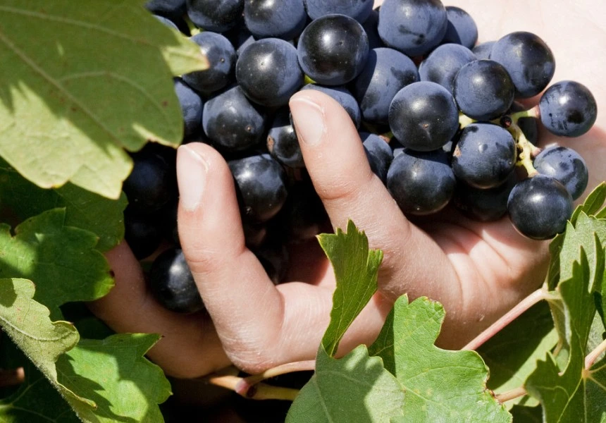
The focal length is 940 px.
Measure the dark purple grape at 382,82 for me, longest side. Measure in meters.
It measures roughly 0.016 meters.
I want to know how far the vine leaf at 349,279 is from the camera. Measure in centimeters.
I'd say 18.0 centimeters.
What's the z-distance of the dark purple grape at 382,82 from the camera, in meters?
Estimated at 0.197 meters.
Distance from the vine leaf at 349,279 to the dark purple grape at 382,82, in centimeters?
That's roughly 4.4 centimeters.
